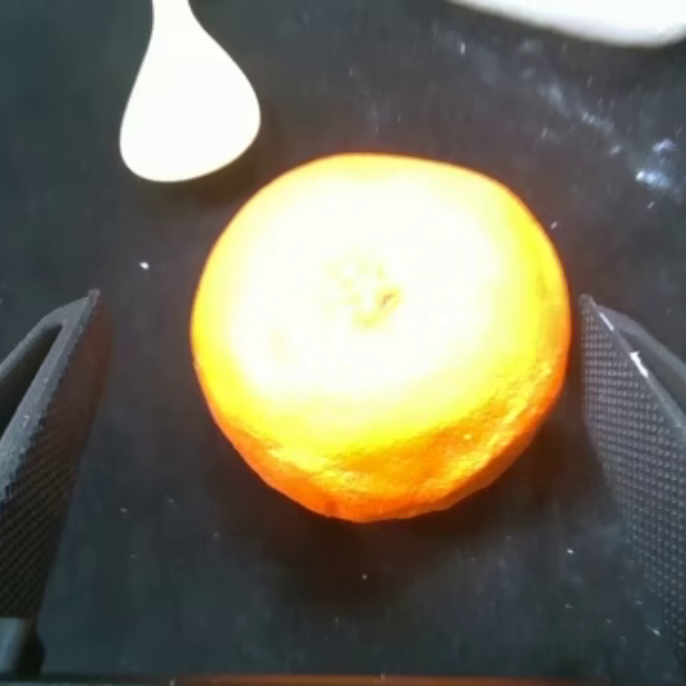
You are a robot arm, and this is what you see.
> Ignore everything else; how wide is the orange? Reply in plain English.
I'd estimate 6.9 cm.
> Tell me the distance from the viewpoint to the orange. Reply in plain English.
Roughly 10.4 cm from the viewpoint.
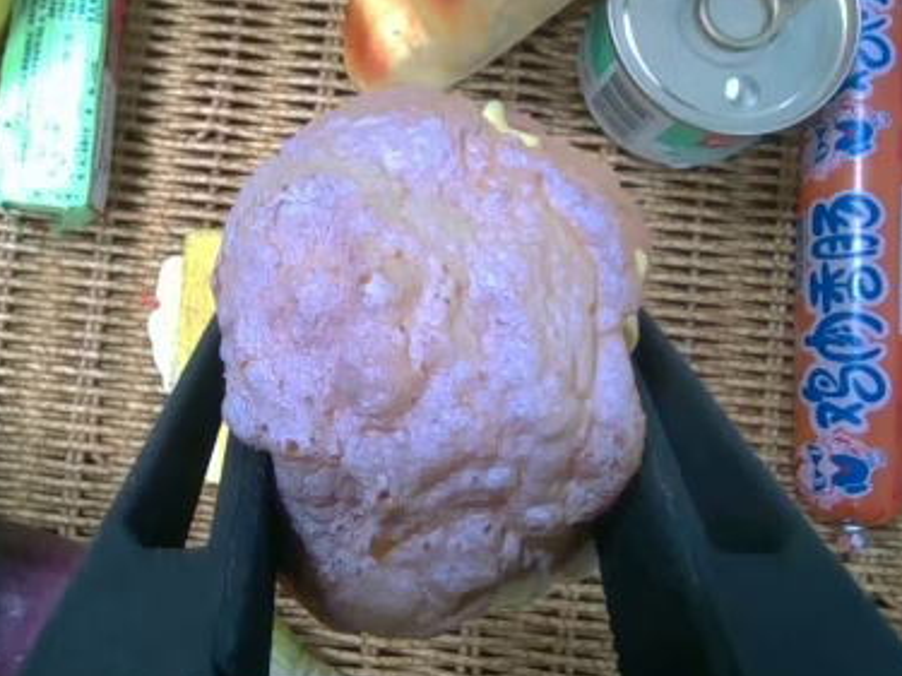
> Ignore everything else; how wide is the bread roll? Reply in plain English.
I'd estimate 4.3 cm.
> Tell me the distance from the viewpoint to the bread roll. Reply in plain English.
Roughly 7.5 cm from the viewpoint.
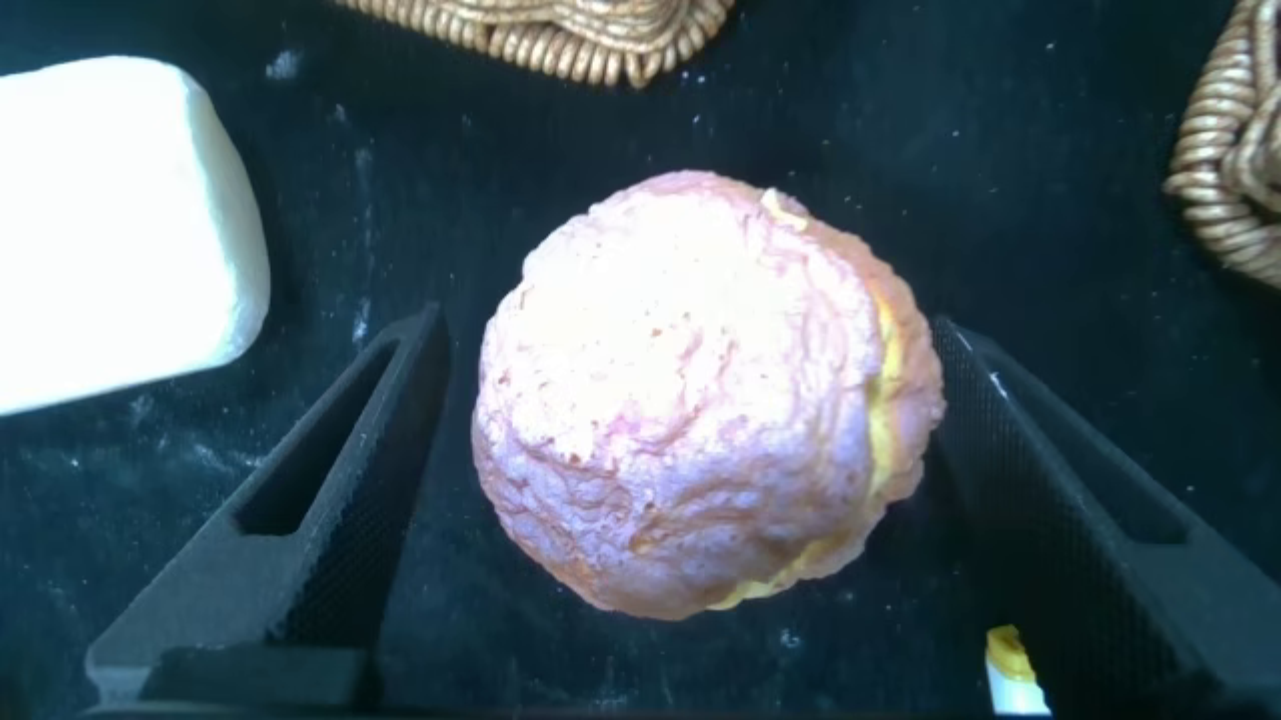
> Ignore everything else; how wide is the pink puff bun? Reply in plain English.
I'd estimate 6.5 cm.
> Tell me the distance from the viewpoint to the pink puff bun. Reply in plain English.
Roughly 8.1 cm from the viewpoint.
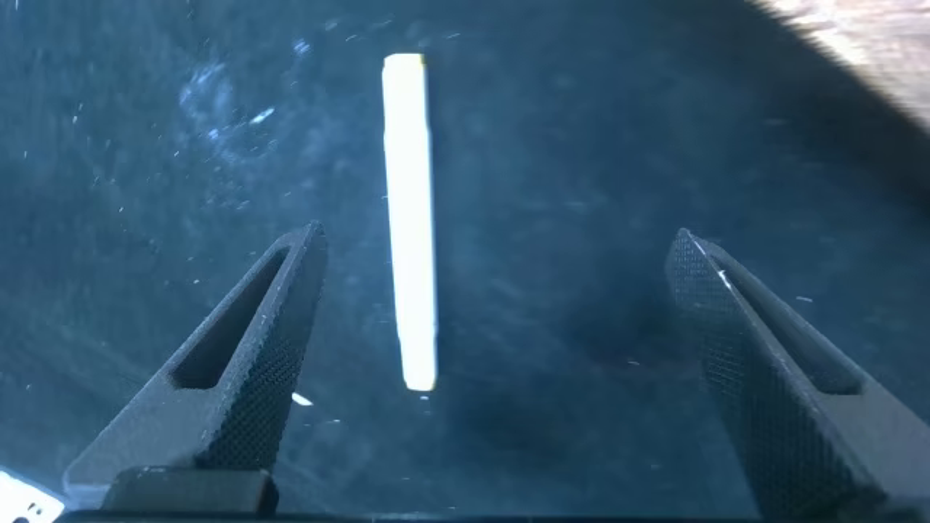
> Ignore everything else; how wide is the pen? Reply in plain English.
I'd estimate 2.0 cm.
> Tell me the distance from the viewpoint to the pen. Reply in plain English.
Roughly 20.5 cm from the viewpoint.
